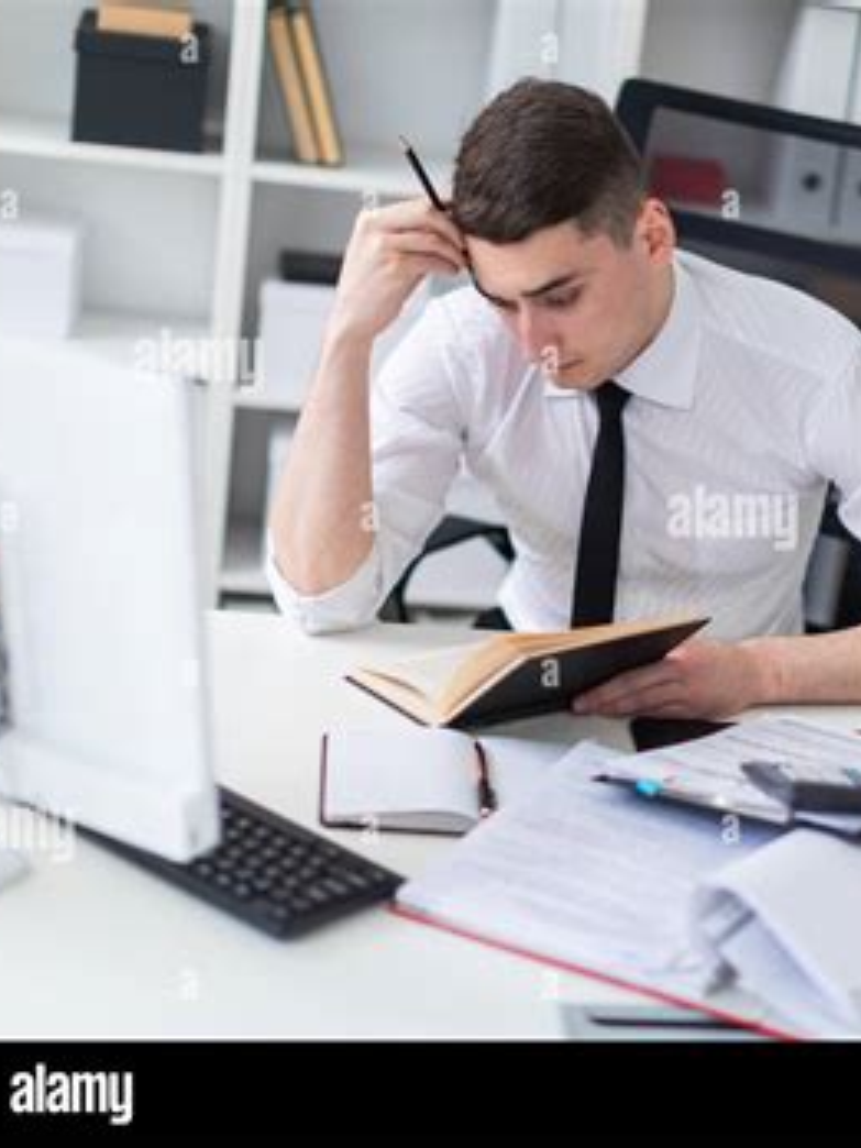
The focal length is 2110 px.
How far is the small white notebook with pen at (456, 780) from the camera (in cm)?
173.0
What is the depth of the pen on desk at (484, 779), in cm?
173.1
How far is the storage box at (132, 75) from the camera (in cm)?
322.3
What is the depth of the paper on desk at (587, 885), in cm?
156.4
